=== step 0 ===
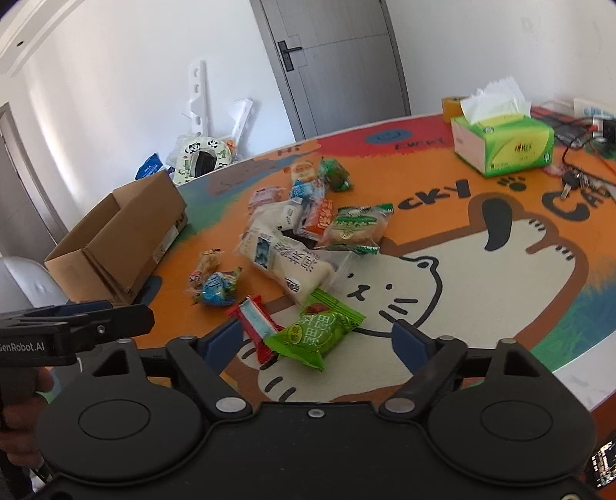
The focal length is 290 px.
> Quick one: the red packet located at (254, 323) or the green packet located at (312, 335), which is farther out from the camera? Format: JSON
{"result": "red packet"}
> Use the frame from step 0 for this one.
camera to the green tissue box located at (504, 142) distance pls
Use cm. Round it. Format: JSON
{"result_cm": 28}
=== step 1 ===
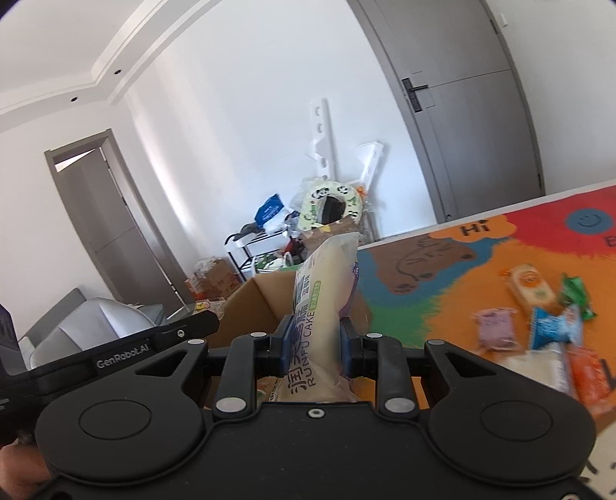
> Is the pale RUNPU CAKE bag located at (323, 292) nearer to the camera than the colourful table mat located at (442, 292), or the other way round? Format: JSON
{"result": "pale RUNPU CAKE bag"}
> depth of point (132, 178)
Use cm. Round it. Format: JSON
{"result_cm": 229}
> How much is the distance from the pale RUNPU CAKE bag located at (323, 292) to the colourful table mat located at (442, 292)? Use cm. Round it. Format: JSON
{"result_cm": 27}
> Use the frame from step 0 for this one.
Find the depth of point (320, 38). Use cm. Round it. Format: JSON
{"result_cm": 149}
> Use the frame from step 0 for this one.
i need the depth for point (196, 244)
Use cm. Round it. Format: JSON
{"result_cm": 38}
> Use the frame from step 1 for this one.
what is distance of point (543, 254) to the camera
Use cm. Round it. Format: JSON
{"result_cm": 31}
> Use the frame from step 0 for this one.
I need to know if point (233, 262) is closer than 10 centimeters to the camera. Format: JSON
{"result": false}
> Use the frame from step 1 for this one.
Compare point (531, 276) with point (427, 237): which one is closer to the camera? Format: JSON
{"result": "point (531, 276)"}
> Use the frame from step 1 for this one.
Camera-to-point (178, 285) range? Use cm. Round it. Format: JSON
{"result_cm": 267}
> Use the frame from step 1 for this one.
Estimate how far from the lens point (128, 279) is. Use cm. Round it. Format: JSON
{"result_cm": 229}
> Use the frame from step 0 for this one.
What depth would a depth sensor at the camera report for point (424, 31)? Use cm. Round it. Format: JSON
{"result_cm": 107}
